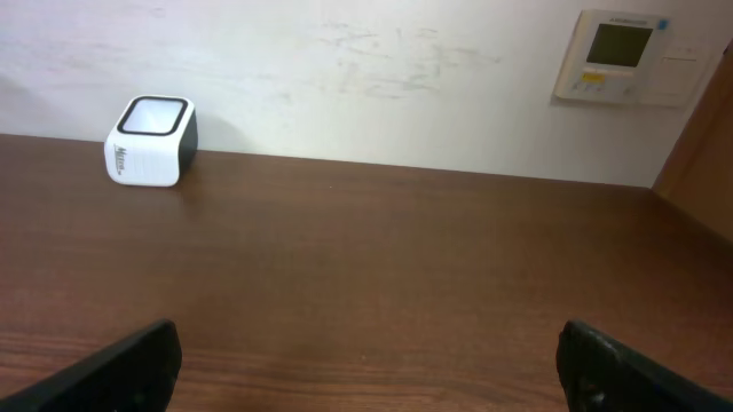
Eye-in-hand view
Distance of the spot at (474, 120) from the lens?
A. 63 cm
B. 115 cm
A. 63 cm
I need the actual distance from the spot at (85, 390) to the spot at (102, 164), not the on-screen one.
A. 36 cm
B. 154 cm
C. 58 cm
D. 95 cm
C. 58 cm
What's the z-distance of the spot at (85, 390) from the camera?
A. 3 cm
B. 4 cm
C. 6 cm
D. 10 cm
C. 6 cm
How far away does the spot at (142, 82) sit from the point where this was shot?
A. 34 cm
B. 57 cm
B. 57 cm
